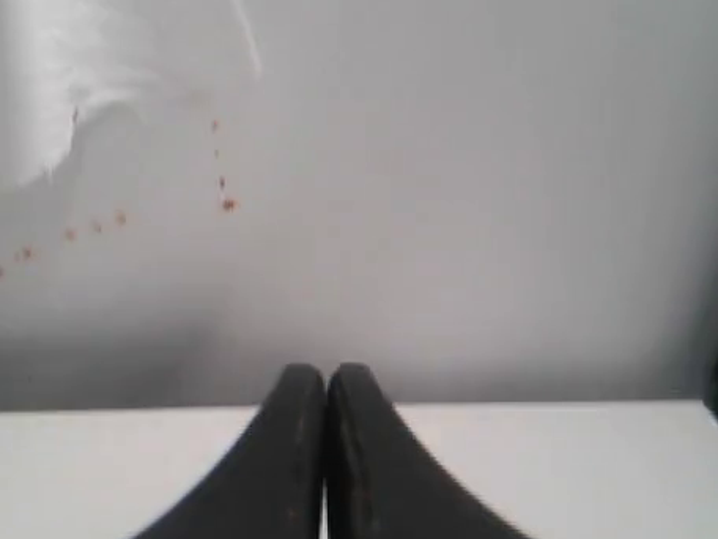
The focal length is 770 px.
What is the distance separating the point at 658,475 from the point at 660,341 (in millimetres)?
189

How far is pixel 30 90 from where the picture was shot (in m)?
0.506

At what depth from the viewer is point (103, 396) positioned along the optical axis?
2.215 ft

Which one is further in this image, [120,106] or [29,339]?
[29,339]

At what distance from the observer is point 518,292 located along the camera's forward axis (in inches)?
25.38

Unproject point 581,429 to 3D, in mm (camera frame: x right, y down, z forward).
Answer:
(157, 113, 568)

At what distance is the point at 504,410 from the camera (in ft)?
1.926

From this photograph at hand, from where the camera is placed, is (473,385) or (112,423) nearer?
(112,423)

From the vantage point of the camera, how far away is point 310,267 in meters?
0.625

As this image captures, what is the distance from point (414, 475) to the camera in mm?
84

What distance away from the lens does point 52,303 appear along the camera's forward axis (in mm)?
630

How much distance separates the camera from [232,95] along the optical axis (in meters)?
0.549

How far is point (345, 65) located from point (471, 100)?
96 millimetres

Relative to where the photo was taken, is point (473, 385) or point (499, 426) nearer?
point (499, 426)

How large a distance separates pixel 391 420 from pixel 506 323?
57.1 cm

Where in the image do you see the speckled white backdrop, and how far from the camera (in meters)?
[443, 133], 0.576 meters

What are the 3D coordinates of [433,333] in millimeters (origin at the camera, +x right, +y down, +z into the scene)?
(62, 53, 658)

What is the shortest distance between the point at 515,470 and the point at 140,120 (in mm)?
356
